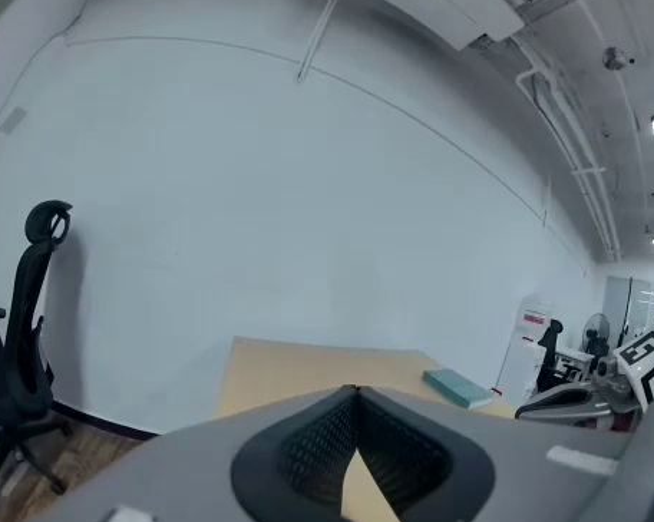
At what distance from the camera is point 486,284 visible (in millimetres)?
1324

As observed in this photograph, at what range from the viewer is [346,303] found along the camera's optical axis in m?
1.023

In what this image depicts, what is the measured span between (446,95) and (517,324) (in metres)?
1.984

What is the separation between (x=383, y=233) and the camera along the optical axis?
107.1 cm

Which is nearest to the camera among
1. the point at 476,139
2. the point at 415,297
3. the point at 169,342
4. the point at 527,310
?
the point at 169,342

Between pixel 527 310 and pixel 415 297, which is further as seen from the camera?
pixel 527 310

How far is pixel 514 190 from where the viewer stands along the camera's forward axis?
1414mm

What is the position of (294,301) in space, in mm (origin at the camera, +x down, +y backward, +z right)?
(181, -959, -146)

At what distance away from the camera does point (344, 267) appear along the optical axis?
3.340 ft

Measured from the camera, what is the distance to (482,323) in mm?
1330

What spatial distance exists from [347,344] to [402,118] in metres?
1.283

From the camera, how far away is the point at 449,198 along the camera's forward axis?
47.00 inches

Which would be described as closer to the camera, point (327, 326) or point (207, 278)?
point (207, 278)

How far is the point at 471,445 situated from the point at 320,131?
115.2cm

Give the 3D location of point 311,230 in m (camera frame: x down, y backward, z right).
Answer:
(-0.138, -0.975, -0.068)

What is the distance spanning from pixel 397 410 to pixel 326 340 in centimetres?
98.4

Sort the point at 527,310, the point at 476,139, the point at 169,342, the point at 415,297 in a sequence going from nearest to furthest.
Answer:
1. the point at 169,342
2. the point at 415,297
3. the point at 476,139
4. the point at 527,310

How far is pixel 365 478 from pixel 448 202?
4.465 ft

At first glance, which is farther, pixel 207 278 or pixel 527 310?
pixel 527 310

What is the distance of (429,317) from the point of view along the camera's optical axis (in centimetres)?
116.9

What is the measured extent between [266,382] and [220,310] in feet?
1.467

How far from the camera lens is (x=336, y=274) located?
100.8 centimetres

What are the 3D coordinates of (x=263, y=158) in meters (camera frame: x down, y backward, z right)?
(-0.449, -0.912, -0.281)
